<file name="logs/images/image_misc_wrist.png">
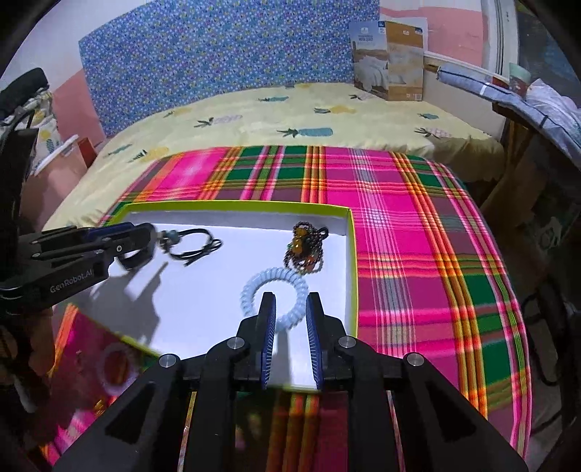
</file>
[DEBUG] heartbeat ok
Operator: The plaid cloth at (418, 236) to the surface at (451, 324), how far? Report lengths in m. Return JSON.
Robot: {"estimate_m": 0.100}
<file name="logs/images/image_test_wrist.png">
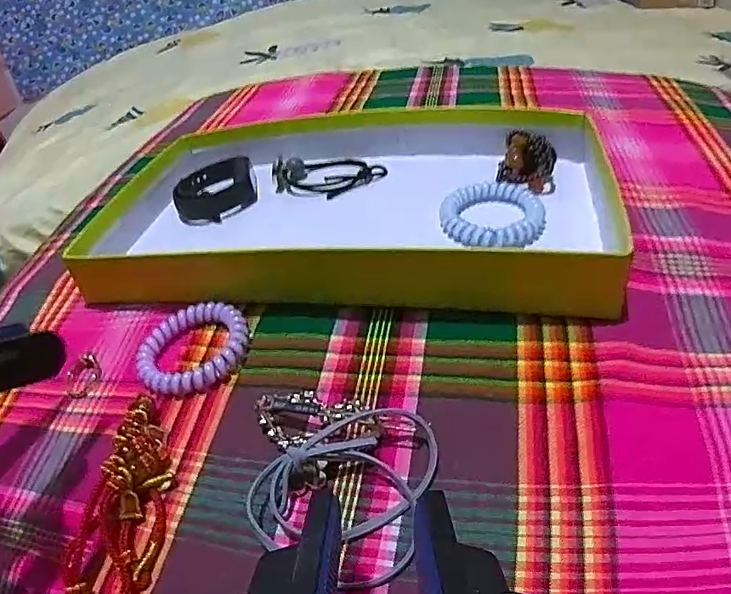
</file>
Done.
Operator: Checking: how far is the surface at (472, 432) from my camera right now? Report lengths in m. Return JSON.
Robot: {"estimate_m": 0.171}
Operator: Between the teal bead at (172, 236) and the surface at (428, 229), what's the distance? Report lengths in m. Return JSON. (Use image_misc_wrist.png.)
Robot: {"estimate_m": 0.279}
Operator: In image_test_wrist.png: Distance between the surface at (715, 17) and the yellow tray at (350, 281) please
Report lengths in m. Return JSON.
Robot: {"estimate_m": 1.468}
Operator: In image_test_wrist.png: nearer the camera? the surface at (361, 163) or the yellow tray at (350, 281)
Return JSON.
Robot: {"estimate": "yellow tray at (350, 281)"}
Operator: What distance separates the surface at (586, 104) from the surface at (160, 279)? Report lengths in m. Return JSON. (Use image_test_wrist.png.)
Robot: {"estimate_m": 0.341}
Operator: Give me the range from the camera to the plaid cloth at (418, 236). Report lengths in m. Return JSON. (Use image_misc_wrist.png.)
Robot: {"estimate_m": 0.208}
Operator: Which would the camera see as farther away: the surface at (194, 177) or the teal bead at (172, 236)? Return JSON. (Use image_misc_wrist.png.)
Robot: {"estimate": "surface at (194, 177)"}
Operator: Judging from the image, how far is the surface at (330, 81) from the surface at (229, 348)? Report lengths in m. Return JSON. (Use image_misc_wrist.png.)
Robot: {"estimate_m": 1.610}
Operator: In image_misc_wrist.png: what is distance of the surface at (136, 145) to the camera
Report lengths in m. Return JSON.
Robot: {"estimate_m": 0.729}
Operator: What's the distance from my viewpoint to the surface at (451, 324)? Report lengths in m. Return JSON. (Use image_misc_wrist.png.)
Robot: {"estimate_m": 0.142}
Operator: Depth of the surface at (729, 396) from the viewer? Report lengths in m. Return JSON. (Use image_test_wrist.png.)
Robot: {"estimate_m": 0.161}
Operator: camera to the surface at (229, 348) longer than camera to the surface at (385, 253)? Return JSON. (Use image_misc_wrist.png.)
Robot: {"estimate": false}
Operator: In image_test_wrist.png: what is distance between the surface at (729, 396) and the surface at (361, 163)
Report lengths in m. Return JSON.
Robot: {"estimate_m": 0.243}
